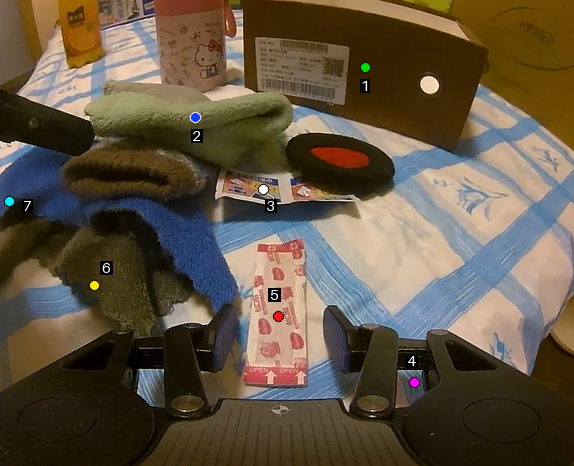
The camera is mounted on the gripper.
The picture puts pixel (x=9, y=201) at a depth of 17.0 cm.
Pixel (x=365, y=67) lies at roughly 26.9 cm from the camera.
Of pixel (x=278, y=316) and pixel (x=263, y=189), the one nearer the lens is pixel (x=278, y=316).
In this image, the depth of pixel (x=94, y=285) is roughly 13.8 cm.
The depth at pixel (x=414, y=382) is 12.5 cm.
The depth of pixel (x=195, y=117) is 18.3 cm.
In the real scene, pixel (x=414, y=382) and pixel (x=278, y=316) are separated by 7.8 cm, point to point.
